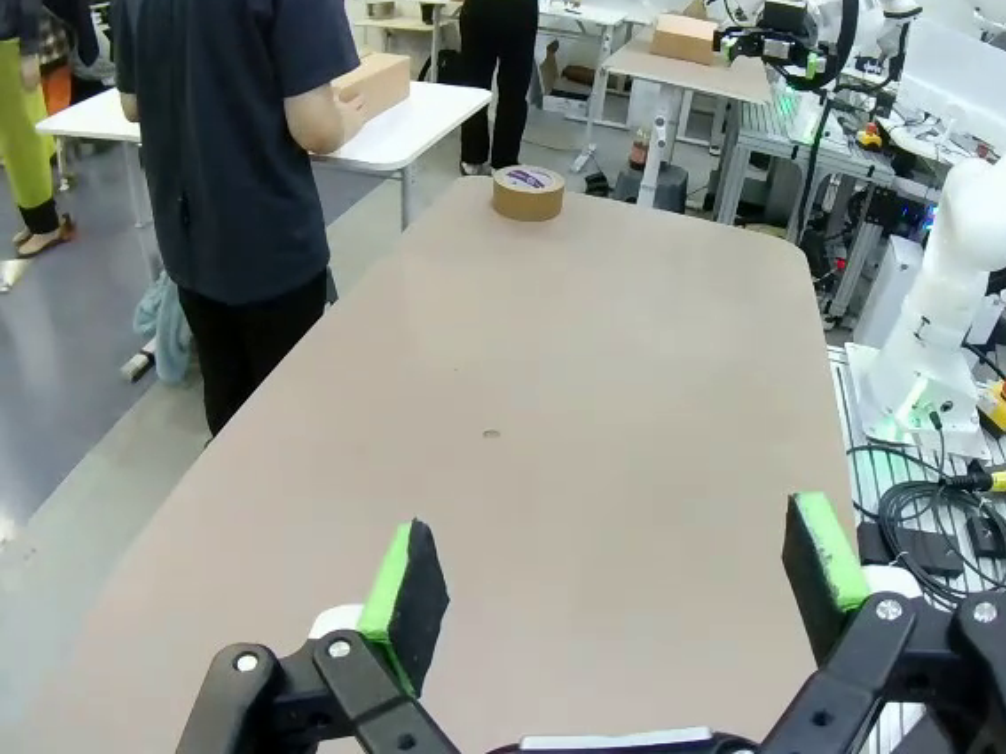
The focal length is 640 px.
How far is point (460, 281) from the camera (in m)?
0.857
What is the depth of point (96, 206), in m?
2.501
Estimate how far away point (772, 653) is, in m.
0.462
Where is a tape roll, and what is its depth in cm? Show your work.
Position in the image: (526, 190)
Endpoints: (494, 193), (563, 193)
Apparent span = 563 - 494 = 69 px
True span ≈ 11.1 cm
Distance = focal length × true span / apparent span = 640 × 11.1 / 69 = 103.0 cm
